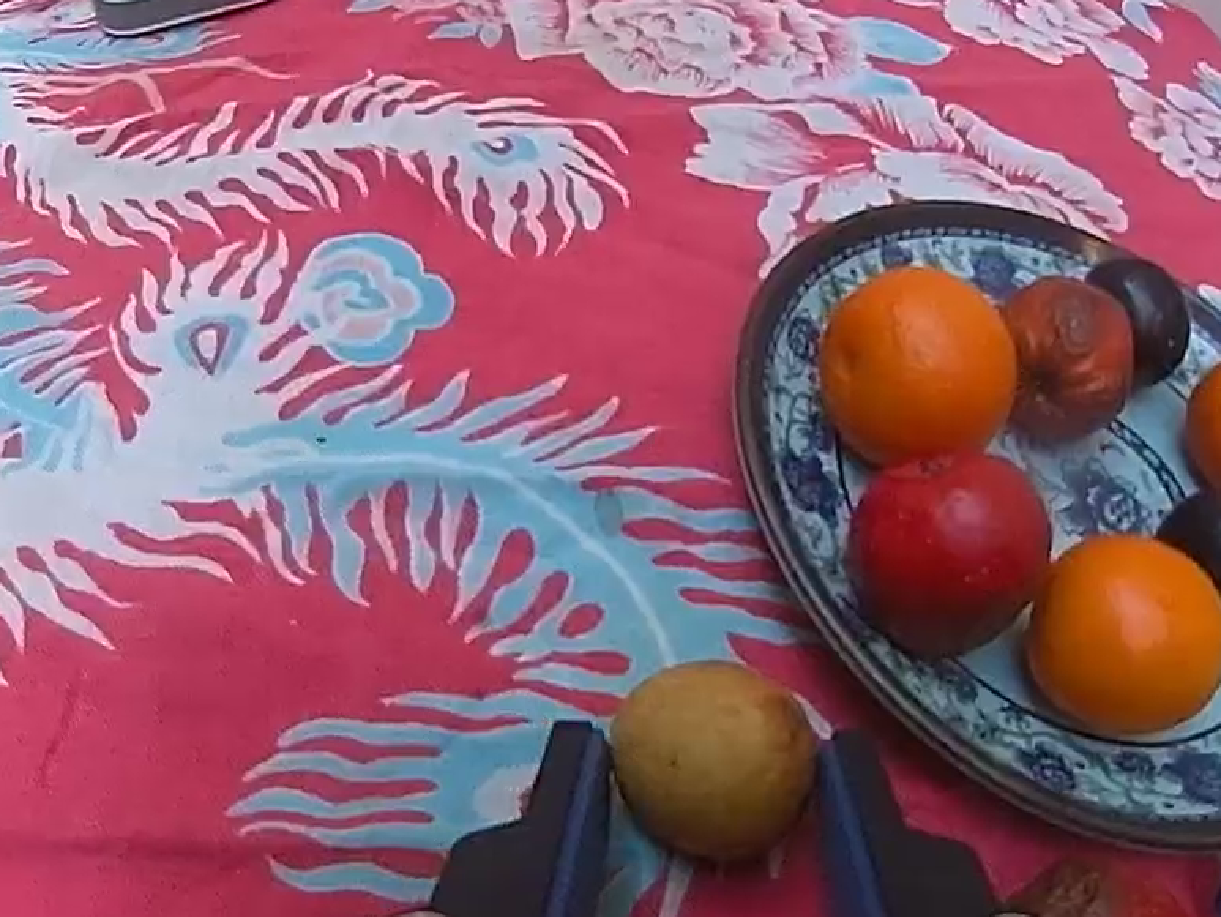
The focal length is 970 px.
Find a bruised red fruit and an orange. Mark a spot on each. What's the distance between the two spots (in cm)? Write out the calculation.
Bruised red fruit: pixel (948, 542), depth ~ 13.2 cm
Orange: pixel (1133, 635), depth ~ 13.2 cm
Gap across the image ~ 3.2 cm
Depth gap = 13.2 - 13.2 = 0.0 cm
Straight-line distance = sqrt(gap across the image**2 + depth gap**2) = sqrt(3.2**2 + 0.0**2) = 3.2 cm
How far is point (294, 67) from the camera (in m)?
0.215
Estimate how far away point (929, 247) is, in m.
0.205
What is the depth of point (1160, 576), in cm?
13.5
